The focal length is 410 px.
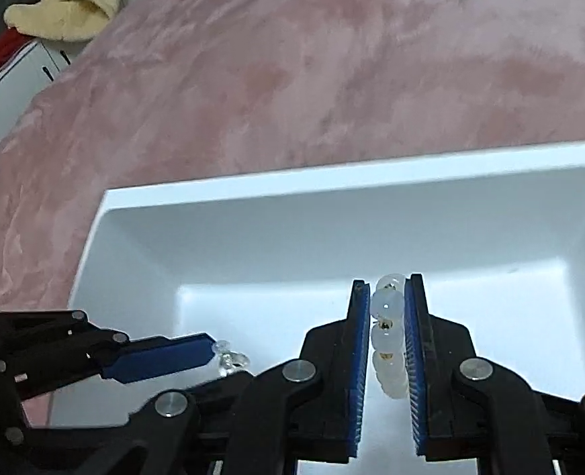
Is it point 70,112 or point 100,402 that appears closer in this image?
point 100,402

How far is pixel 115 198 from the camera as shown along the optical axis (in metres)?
0.235

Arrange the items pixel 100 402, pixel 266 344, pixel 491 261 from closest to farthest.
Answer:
pixel 100 402 → pixel 491 261 → pixel 266 344

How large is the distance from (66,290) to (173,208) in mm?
177

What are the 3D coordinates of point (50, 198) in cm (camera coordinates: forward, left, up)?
(50.1, 34.0, 4.1)

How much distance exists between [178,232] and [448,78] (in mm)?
261

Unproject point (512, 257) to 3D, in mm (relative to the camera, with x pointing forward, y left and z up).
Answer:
(233, -136, -16)

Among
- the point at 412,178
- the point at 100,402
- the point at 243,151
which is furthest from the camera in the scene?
the point at 243,151

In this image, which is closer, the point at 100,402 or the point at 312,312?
the point at 100,402

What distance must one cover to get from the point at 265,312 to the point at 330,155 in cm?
13.8

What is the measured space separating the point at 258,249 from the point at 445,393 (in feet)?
0.597

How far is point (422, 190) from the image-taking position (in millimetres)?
188

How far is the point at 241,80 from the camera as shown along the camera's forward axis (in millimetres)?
369

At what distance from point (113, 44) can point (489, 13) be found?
721 mm

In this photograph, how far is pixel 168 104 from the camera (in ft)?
1.312

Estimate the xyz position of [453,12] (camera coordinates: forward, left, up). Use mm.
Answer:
(397, -177, 260)

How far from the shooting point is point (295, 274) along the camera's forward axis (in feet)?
0.883

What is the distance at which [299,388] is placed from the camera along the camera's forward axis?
78 mm

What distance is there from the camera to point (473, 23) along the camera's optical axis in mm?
372

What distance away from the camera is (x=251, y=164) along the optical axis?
0.341 metres

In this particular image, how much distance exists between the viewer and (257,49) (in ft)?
1.280
